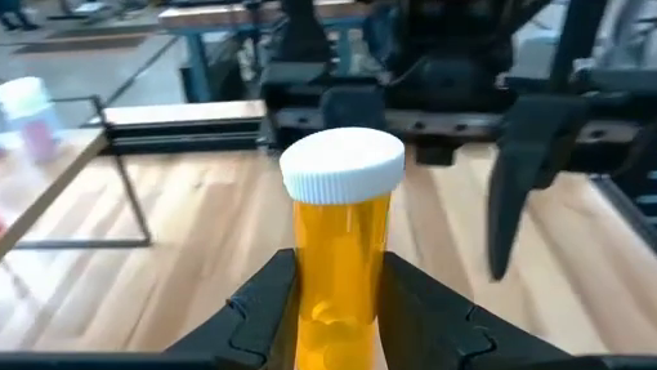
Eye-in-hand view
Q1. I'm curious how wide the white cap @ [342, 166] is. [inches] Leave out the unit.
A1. 1.0

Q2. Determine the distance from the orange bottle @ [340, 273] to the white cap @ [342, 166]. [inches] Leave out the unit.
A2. 1.0

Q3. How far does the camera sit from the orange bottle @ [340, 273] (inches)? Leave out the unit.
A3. 3.7

